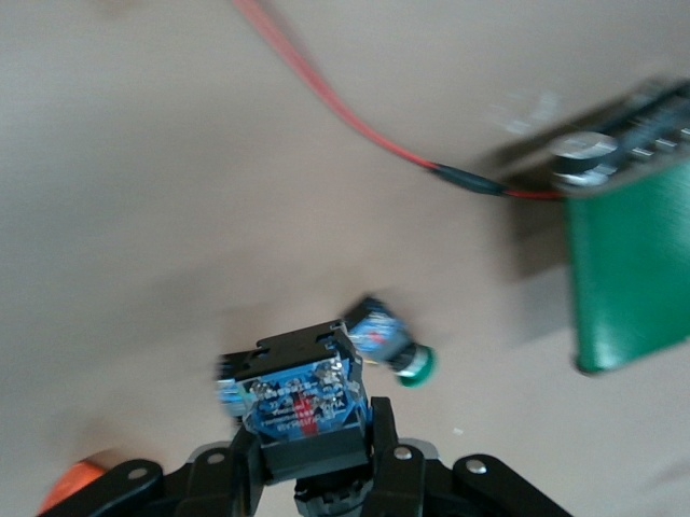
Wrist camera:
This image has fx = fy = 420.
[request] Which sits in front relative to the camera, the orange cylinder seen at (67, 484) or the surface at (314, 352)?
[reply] The surface at (314, 352).
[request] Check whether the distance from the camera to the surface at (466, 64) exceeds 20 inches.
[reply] No.
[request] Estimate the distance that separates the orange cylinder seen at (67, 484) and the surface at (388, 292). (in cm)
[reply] 30.2 centimetres.
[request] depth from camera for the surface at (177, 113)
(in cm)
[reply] 23.7 centimetres.
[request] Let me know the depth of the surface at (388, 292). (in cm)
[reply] 32.4 centimetres.
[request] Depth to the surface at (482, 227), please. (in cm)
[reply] 31.0 centimetres.
